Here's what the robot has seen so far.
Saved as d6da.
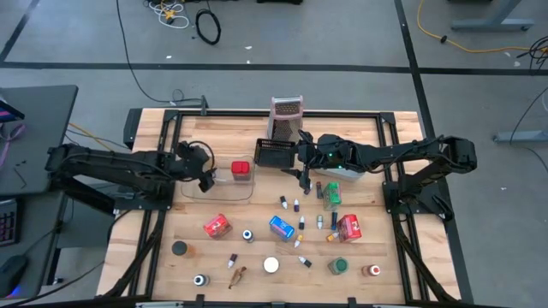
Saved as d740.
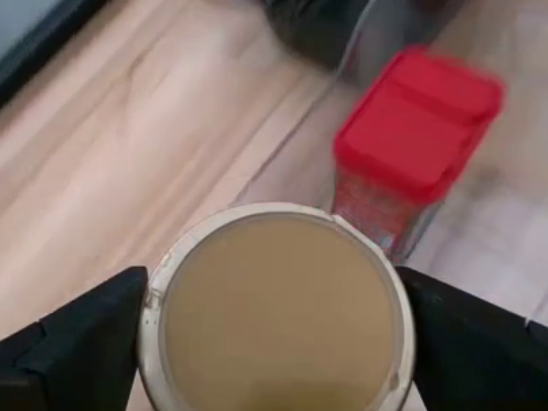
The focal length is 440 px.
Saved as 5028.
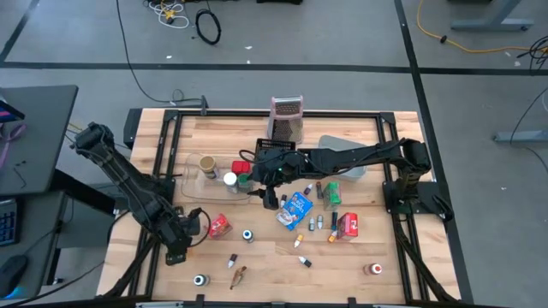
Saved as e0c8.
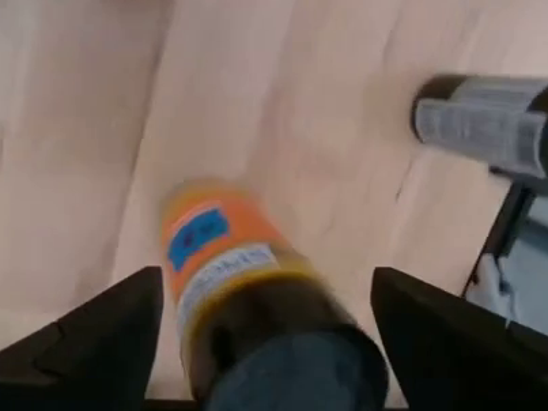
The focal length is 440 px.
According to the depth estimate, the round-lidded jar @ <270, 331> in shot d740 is 9.2 centimeters from the camera.
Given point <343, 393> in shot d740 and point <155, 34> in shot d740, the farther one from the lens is point <155, 34> in shot d740.
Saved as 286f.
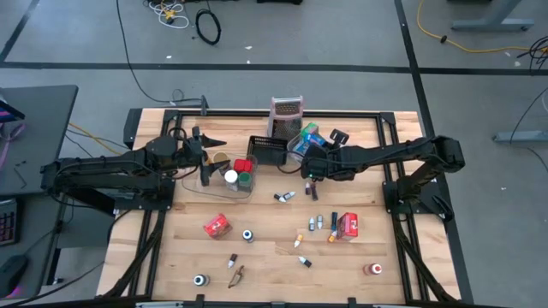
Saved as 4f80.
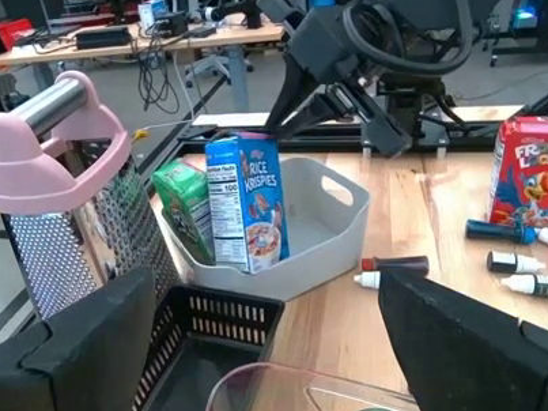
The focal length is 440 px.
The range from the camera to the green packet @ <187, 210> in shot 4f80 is 42.5 centimeters.
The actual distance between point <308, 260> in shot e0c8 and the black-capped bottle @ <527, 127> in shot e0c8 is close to 11.1 centimeters.
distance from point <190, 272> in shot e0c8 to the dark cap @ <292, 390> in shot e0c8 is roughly 4.7 centimeters
